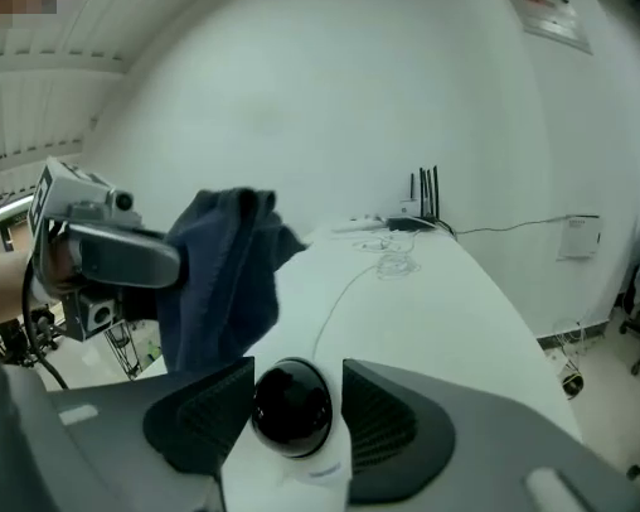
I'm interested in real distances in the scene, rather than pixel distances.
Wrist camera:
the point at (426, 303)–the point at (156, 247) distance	15 inches
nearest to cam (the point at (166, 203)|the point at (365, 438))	The point at (365, 438)
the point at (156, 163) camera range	47 inches
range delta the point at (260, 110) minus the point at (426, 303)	23 inches
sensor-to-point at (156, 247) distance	3 inches
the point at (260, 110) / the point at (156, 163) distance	41 inches
